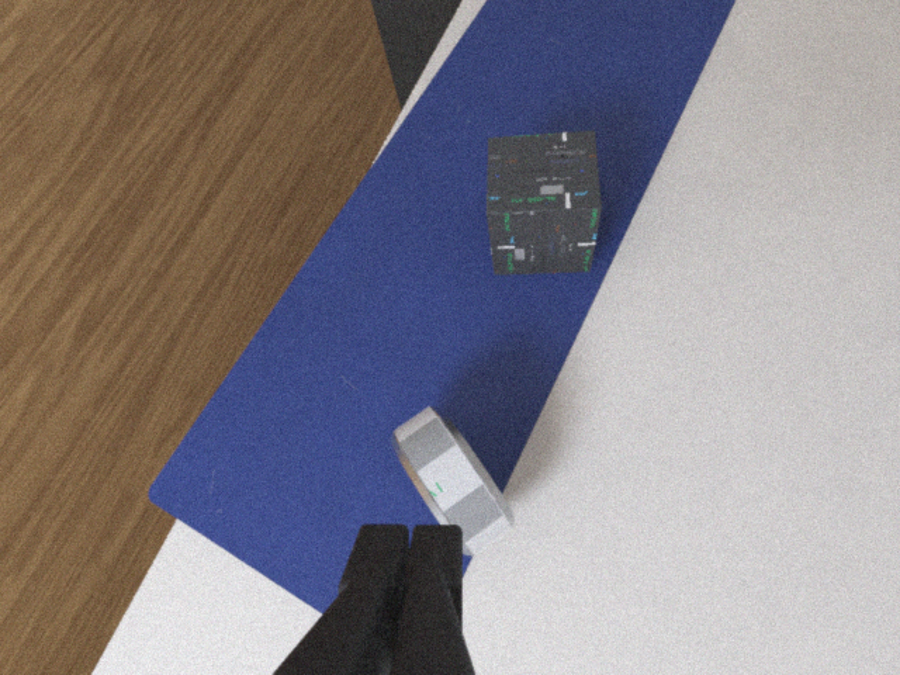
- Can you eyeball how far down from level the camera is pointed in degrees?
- Approximately 64°
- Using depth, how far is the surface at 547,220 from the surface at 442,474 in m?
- Approximately 0.179 metres
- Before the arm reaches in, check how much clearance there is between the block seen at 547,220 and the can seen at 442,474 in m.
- Approximately 0.125 metres
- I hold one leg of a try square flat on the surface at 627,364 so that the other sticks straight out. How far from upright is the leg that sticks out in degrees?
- Approximately 0°
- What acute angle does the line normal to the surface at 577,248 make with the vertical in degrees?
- Approximately 90°
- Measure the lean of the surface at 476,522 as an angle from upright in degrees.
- Approximately 40°
